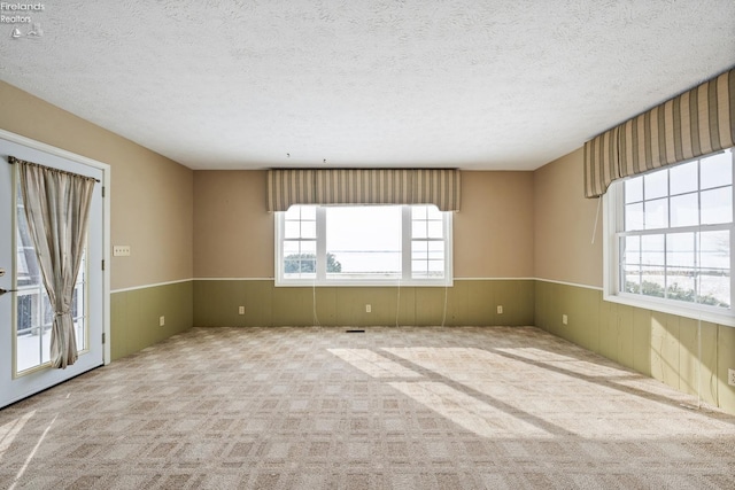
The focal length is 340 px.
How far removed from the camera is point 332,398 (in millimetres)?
3088

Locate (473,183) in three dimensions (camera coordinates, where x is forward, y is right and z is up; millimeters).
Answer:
(6070, 1874, 1094)

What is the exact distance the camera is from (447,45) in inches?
93.0

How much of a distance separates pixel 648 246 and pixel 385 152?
3336 mm

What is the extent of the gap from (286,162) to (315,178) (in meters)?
0.58

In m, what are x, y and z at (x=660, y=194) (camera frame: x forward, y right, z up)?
(3.59, 3.06, 0.53)

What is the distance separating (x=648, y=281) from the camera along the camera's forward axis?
3775 mm

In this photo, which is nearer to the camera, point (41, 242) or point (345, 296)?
point (41, 242)

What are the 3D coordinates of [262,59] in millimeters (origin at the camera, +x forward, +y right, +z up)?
(2527, -772, 1367)

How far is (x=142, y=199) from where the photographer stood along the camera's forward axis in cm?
468

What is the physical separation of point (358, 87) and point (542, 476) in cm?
309

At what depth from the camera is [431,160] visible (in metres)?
5.39

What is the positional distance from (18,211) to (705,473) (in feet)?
17.8

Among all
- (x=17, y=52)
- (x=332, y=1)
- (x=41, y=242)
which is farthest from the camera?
(x=41, y=242)

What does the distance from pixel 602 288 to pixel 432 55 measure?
366 centimetres

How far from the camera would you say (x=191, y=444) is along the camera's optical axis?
2.36 m

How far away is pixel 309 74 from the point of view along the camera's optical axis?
2740mm

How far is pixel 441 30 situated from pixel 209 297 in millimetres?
5490

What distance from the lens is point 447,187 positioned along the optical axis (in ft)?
19.4

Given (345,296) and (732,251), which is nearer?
(732,251)

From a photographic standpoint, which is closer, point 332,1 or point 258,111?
point 332,1

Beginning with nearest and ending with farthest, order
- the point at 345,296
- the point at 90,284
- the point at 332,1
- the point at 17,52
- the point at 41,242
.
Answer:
the point at 332,1, the point at 17,52, the point at 41,242, the point at 90,284, the point at 345,296

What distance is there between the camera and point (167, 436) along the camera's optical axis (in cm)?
246
